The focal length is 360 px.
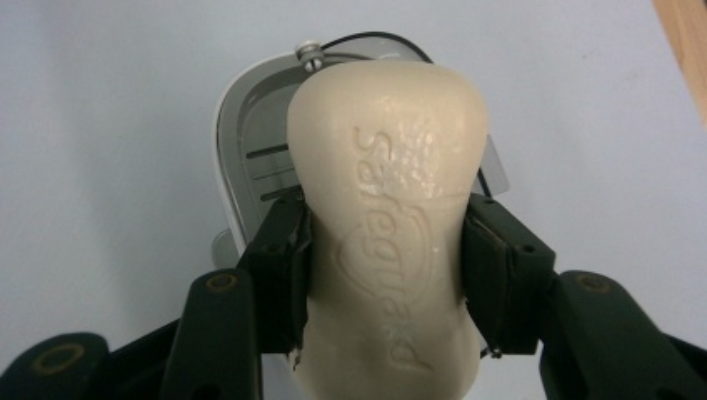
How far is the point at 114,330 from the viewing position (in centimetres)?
15.9

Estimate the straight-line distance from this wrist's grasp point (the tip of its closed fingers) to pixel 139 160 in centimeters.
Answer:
12.4

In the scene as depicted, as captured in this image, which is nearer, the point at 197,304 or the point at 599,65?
the point at 197,304

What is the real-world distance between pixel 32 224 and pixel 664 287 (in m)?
0.314

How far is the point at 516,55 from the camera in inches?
7.82

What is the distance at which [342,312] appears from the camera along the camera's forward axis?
80mm

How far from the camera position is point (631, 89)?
0.675 ft

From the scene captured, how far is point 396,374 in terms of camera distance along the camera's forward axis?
7.7 cm

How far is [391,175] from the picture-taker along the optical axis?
2.91 inches

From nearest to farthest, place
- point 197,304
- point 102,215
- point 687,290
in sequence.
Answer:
point 197,304 < point 102,215 < point 687,290

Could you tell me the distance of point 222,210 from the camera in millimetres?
170

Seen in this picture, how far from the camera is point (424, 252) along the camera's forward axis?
0.077m

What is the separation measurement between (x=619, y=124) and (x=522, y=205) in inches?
3.06

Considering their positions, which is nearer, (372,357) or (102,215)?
(372,357)

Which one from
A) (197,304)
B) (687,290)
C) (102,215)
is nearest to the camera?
(197,304)

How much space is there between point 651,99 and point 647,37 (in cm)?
3.8

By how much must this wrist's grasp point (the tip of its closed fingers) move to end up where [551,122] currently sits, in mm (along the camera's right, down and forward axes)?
(99, -49, 85)

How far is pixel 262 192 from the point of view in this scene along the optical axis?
0.096 meters

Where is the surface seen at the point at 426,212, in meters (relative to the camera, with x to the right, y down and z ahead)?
(0.015, 0.003, 0.076)

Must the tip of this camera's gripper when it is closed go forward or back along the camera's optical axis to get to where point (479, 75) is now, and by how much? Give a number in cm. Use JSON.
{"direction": "forward", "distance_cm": 8.2}

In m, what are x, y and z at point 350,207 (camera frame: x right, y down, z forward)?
(0.000, 0.002, 0.076)

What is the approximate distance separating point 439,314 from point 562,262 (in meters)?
0.143

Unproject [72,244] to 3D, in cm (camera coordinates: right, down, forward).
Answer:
(-12.5, 2.0, 16.1)

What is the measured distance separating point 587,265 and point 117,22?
0.875 feet

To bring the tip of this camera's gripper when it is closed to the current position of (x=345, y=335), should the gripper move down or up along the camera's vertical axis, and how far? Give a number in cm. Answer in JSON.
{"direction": "down", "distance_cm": 2.3}

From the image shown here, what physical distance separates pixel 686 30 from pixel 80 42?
0.357m

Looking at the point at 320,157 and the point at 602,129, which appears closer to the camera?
the point at 320,157
